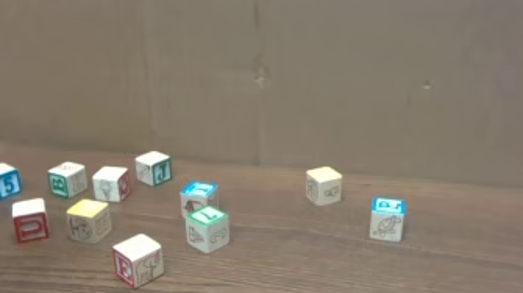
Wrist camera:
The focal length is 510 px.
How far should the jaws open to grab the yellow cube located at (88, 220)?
1.5 inches wide.
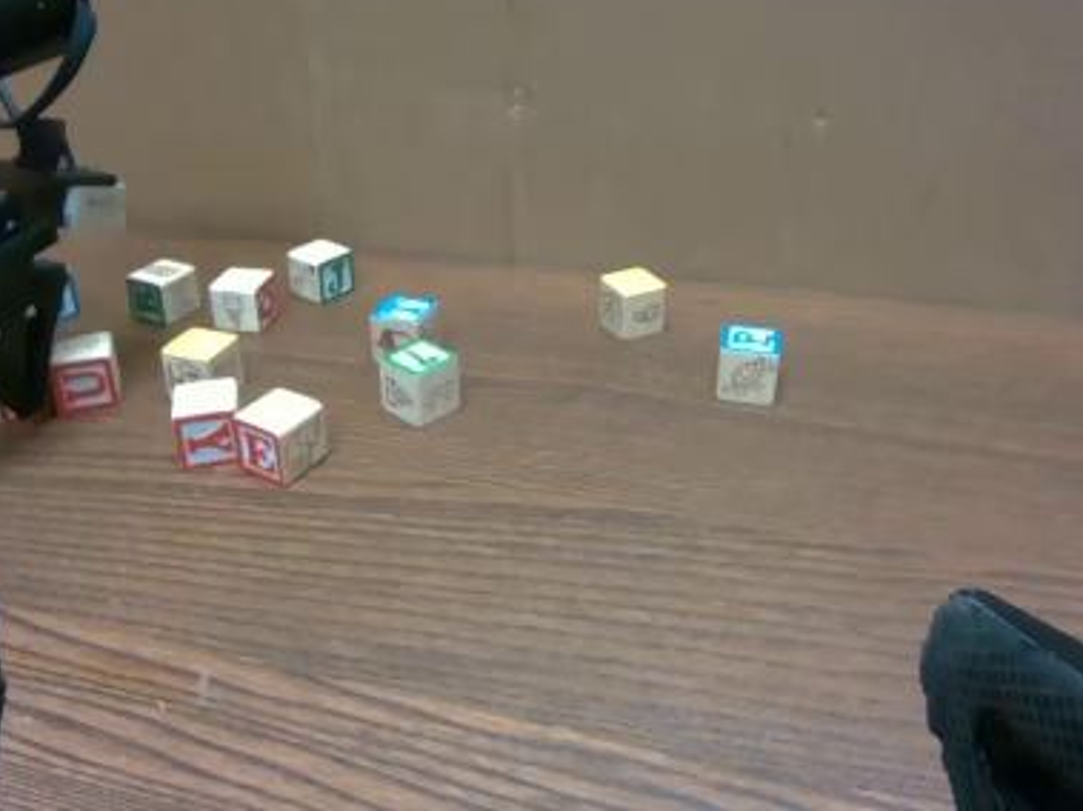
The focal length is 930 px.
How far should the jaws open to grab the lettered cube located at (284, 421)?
1.5 inches wide.
